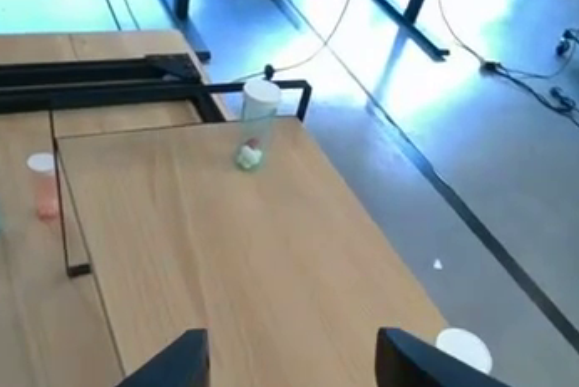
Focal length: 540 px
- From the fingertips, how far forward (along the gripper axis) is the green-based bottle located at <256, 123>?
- Around 297 millimetres to go.
